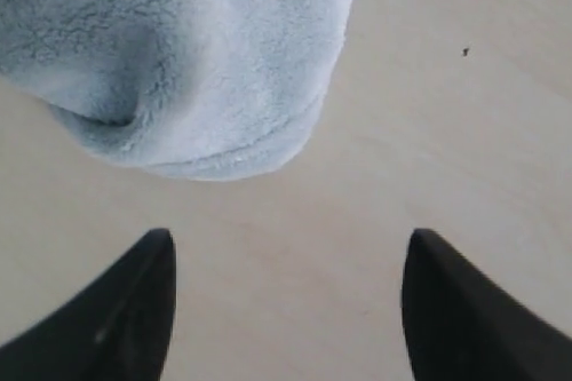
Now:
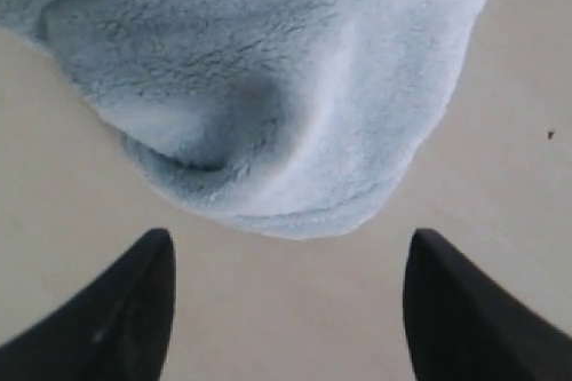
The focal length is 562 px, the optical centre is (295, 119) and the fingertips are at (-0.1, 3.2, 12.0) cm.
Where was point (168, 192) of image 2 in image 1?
[93, 150]
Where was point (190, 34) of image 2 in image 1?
out of view
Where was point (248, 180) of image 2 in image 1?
[153, 125]
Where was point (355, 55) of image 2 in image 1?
out of view
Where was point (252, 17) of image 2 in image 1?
out of view
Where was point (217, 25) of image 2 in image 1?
out of view
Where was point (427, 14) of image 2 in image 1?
out of view
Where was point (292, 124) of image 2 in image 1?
[177, 65]
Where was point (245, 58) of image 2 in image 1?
[117, 7]
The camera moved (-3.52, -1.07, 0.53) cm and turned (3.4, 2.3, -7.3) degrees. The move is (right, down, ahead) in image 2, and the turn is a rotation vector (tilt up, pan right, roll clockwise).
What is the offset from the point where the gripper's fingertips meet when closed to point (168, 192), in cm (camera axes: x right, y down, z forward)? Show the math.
In image 1: (93, 150)
Lens distortion: small
Without the rotation = (93, 150) rotated by (-3.4, -2.3, 7.3) degrees = (62, 156)
Shift in x = 62 - 168 = -106 px
Pixels from centre = 62 - 295 = -233 px
Depth = (focal length * move right - pixels from centre * move ahead) / shift = (562 * (-3.52) - (-233) * 0.53) / (-106) = (-1978.24 - (-123.49)) / (-106) = -1854.75 / (-106) = 17.5 cm
Right of the camera = (x - centre x) * depth / focal length = (168 - 295) * 17.5 / 562 = -4.0 cm
Down from the camera = (y - centre y) * depth / focal length = (192 - 119) * 17.5 / 562 = 2.3 cm
Offset = (right, down, depth) - fingertips = (-4.0, 2.3, 17.5) - (-0.1, 3.2, 12.0) = (-3.9, -0.9, 5.5) cm
Between the fingers? no
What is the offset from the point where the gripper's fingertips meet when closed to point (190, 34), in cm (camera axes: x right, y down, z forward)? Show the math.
In image 1: out of view, so can't triangulate
Estimated depth ≈ 14.1 cm
Right of the camera = (x - centre x) * depth / focal length = (190 - 295) * 14.1 / 562 = -2.6 cm
Down from the camera = (y - centre y) * depth / focal length = (34 - 119) * 14.1 / 562 = -2.1 cm
Offset = (right, down, depth) - fingertips = (-2.6, -2.1, 14.1) - (-0.1, 3.2, 12.0) = (-2.5, -5.3, 2.1) cm
Between the fingers? no
